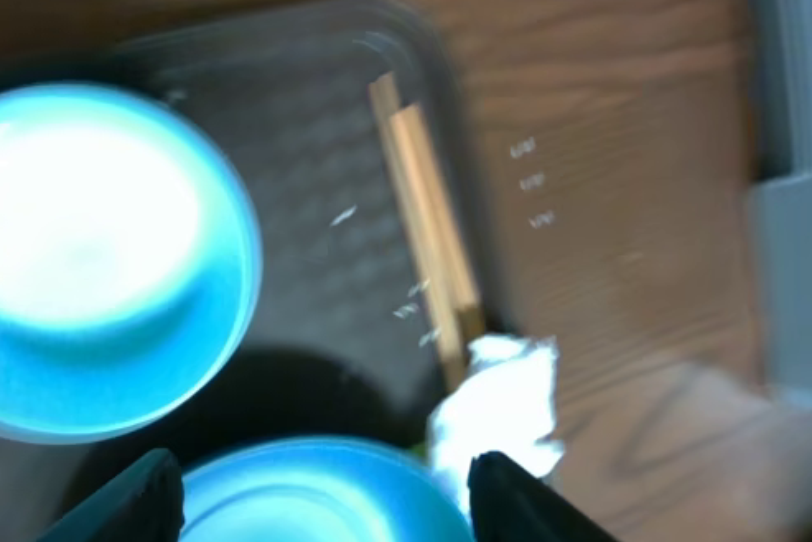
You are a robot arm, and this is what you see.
> How far must the arm move sideways so the gripper is aligned with the light-blue cup at (65,236)? Measure in meters. No need to be exact.
left: 0.11 metres
> If the gripper moves 0.078 metres in the direction it points, is it still short of the light-blue cup at (65,236), or not? (yes/no)
yes
